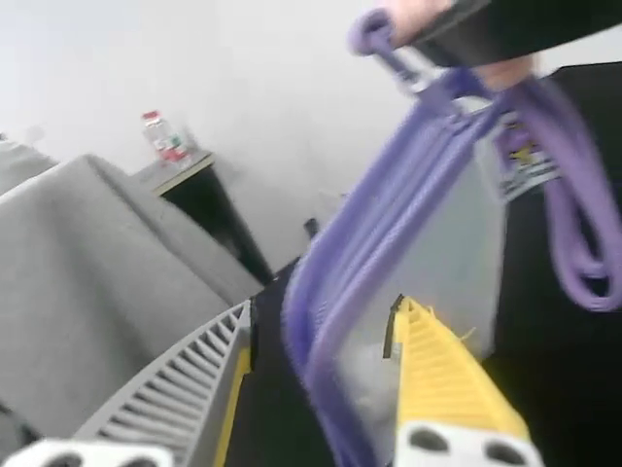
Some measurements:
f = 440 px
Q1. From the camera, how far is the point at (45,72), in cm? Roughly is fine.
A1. 146 centimeters.

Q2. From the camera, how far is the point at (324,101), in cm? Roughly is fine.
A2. 123 centimeters.

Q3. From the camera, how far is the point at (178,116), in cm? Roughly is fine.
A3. 155 centimeters.

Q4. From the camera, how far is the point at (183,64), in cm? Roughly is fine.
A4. 148 centimeters.

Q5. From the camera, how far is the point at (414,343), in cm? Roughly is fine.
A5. 10 centimeters.

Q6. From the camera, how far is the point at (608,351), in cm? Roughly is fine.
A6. 29 centimeters.

